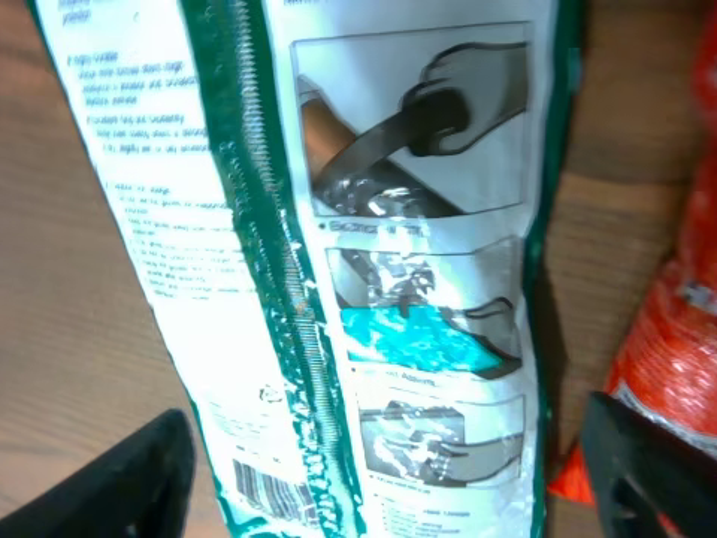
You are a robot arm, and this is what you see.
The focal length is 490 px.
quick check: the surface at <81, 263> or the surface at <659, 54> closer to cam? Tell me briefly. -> The surface at <659, 54>, I think.
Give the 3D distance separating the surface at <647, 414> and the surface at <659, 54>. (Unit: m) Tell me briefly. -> About 0.085 meters apart.
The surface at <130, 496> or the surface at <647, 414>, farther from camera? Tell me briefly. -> My answer is the surface at <647, 414>.
